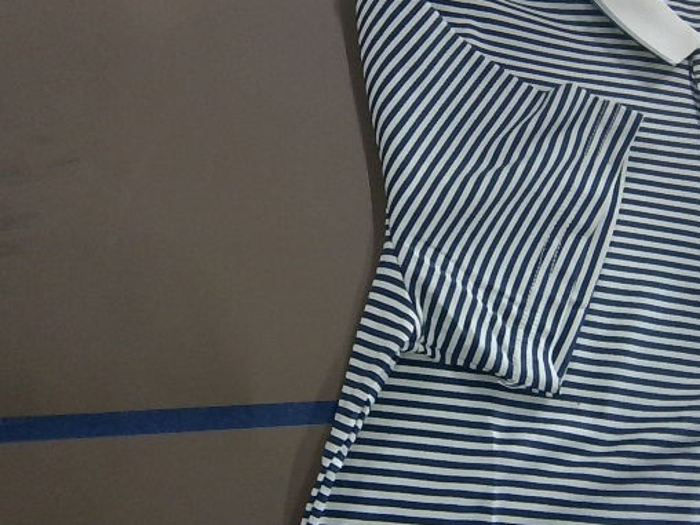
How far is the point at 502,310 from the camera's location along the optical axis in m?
0.299

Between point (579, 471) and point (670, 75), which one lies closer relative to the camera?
point (579, 471)

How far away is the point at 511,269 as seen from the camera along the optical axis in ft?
1.010

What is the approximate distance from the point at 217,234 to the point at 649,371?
0.215 meters

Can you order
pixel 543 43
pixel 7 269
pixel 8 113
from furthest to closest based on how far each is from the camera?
pixel 543 43, pixel 8 113, pixel 7 269

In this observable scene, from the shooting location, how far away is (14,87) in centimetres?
30.5

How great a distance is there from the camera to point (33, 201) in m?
0.290

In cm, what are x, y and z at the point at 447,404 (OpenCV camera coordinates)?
(4.4, 6.4, 28.7)

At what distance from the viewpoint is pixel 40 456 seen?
0.258 m

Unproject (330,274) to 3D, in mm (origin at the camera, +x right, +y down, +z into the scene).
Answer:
(-9, 6, 300)

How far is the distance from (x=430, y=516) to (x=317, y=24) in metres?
0.250

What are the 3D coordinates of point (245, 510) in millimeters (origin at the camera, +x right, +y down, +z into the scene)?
(-43, 103, 263)

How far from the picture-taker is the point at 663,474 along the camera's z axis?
29.0 centimetres

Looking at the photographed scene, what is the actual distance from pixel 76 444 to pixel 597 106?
0.301 meters

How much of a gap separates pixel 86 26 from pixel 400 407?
23.9 centimetres

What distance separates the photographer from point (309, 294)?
0.296 metres

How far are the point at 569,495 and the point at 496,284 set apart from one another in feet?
0.327

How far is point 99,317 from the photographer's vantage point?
278 millimetres

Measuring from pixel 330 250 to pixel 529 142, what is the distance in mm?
119

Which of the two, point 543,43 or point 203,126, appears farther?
point 543,43

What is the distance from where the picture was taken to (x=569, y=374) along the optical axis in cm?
29.8

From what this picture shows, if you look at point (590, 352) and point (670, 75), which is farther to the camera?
point (670, 75)

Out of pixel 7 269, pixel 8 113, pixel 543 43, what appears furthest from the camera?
pixel 543 43
